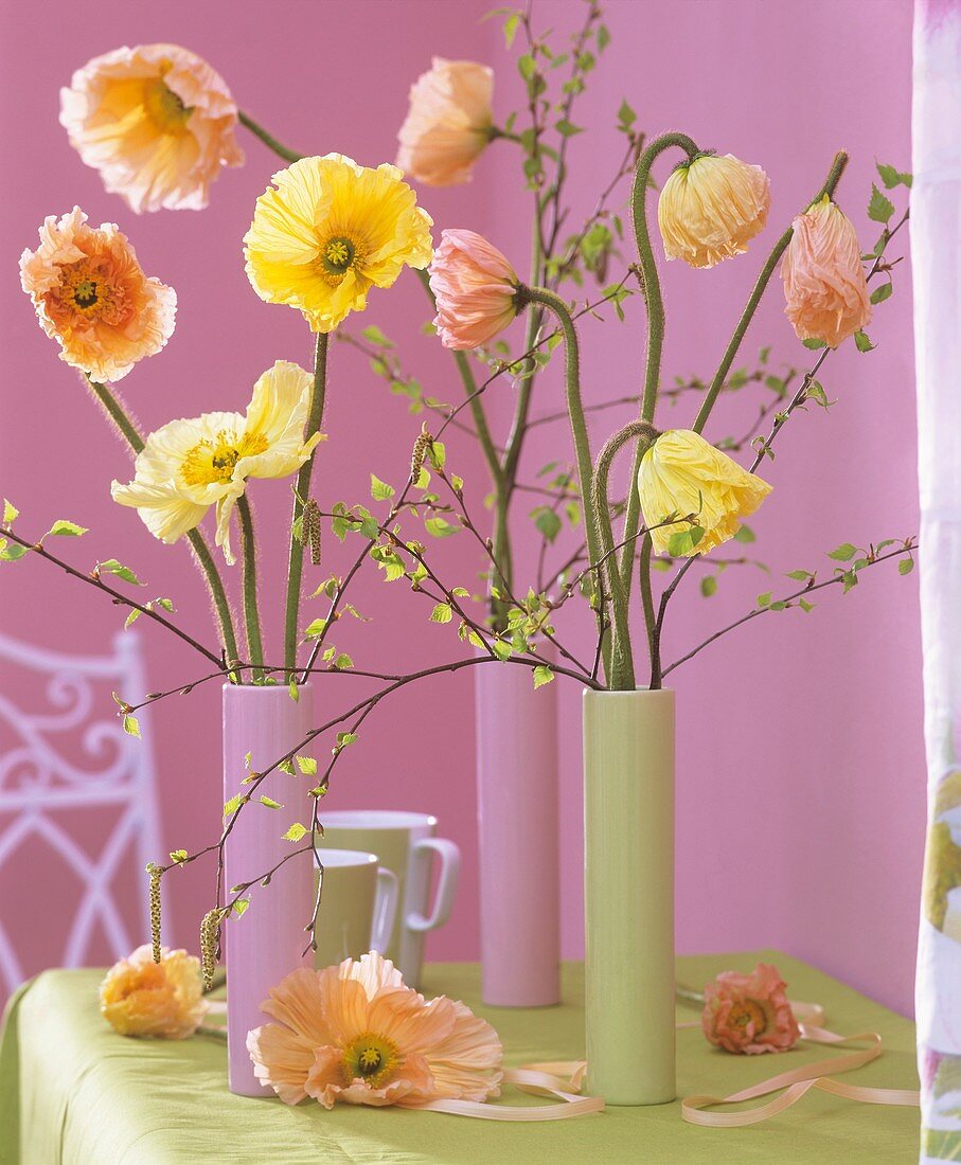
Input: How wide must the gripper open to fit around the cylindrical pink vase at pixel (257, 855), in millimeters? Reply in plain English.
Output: The breadth of the cylindrical pink vase at pixel (257, 855) is about 43 mm.
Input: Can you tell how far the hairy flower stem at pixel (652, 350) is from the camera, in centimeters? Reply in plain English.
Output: The distance between the lens and the hairy flower stem at pixel (652, 350) is 119.4 cm.
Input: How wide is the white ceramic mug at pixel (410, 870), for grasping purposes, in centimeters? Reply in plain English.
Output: A grasp on the white ceramic mug at pixel (410, 870) requires a jaw opening of about 8.5 cm.
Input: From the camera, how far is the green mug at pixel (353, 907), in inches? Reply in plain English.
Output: The distance between the lens and the green mug at pixel (353, 907) is 52.5 in.
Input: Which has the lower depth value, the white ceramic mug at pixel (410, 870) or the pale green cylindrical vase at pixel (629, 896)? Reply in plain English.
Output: Of the white ceramic mug at pixel (410, 870) and the pale green cylindrical vase at pixel (629, 896), the lower depth value goes to the pale green cylindrical vase.
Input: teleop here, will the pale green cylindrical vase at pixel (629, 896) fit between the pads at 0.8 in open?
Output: nope
